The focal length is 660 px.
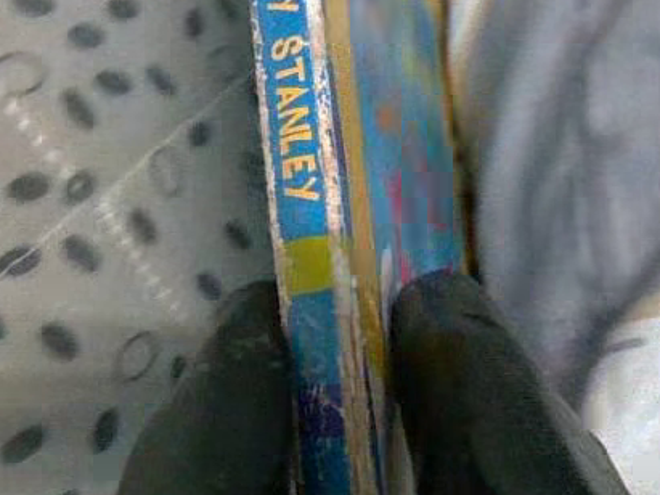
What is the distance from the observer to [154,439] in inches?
2.49

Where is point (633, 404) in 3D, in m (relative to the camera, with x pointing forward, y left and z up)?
(0.175, -0.081, -0.042)

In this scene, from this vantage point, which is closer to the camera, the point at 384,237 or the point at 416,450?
the point at 416,450

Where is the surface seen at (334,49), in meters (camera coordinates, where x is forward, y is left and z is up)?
(0.087, -0.001, 0.026)

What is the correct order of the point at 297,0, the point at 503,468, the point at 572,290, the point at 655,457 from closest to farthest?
the point at 503,468 < the point at 297,0 < the point at 655,457 < the point at 572,290

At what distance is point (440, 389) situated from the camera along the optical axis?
70mm

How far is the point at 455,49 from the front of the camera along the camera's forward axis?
0.754 ft

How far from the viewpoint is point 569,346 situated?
196 mm

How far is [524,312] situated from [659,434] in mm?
53

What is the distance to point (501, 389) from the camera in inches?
2.63

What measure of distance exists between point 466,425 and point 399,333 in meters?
0.020

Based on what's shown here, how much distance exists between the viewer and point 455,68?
0.229 m

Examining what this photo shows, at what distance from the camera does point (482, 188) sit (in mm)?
222

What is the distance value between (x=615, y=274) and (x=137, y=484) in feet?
0.538

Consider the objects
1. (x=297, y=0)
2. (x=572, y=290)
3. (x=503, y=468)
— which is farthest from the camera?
(x=572, y=290)

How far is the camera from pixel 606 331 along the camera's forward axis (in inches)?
7.41

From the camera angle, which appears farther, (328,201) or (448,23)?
(448,23)

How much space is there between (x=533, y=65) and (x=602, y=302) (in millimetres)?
84

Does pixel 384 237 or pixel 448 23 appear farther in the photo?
pixel 448 23

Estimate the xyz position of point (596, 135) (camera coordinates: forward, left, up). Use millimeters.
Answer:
(200, -80, 33)

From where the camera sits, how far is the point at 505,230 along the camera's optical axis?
218 millimetres
